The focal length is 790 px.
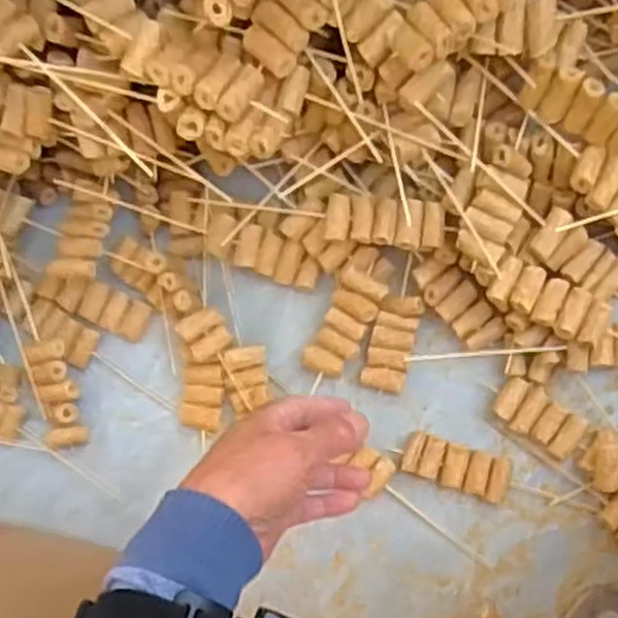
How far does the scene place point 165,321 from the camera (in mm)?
758

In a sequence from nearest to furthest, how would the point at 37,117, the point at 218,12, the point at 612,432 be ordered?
the point at 218,12
the point at 612,432
the point at 37,117

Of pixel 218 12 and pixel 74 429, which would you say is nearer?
pixel 218 12

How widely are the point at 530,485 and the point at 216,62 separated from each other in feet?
1.316

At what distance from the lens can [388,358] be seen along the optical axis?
2.269 ft

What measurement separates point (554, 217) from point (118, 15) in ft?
1.150

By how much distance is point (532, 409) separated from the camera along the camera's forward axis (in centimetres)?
64.6

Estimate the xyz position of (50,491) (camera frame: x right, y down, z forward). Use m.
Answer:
(-0.248, 0.182, 0.775)

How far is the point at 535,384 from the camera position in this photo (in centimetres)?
65.7

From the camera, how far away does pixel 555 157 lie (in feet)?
2.129

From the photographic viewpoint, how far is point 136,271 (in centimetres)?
77.3

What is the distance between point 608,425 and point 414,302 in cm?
19.5

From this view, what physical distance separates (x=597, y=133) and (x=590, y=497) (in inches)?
11.16

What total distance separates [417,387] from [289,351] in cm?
12.4

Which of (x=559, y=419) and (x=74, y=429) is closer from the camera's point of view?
(x=559, y=419)

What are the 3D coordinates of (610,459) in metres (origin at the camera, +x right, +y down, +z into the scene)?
(0.245, 0.122, 0.606)

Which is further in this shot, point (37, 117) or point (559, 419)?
point (37, 117)

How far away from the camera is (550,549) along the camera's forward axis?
628 mm

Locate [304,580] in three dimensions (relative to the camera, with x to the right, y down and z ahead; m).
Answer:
(-0.004, 0.247, 0.685)

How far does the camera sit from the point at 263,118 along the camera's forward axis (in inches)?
23.84

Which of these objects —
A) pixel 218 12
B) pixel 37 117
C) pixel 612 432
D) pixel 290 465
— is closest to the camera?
pixel 290 465

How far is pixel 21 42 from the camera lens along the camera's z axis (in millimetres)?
652

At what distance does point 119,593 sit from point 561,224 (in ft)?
1.462
